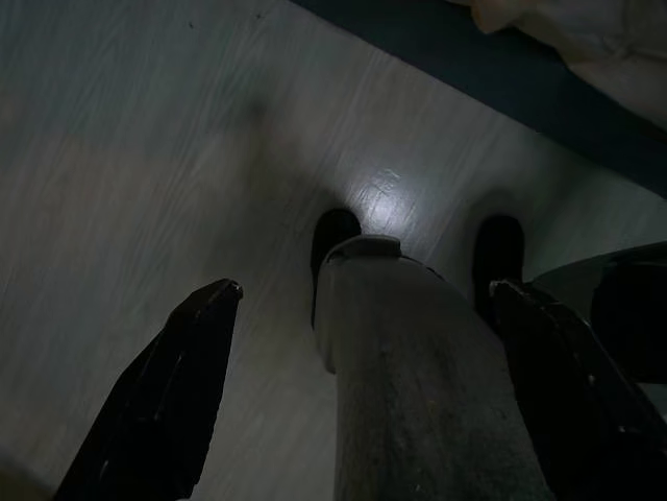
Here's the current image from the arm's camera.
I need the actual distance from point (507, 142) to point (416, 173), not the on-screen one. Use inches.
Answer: 5 in
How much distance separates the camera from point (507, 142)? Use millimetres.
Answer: 612 mm
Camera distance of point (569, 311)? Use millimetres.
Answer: 85 mm
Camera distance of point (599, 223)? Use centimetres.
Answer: 64 cm
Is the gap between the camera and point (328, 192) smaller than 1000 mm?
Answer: Yep
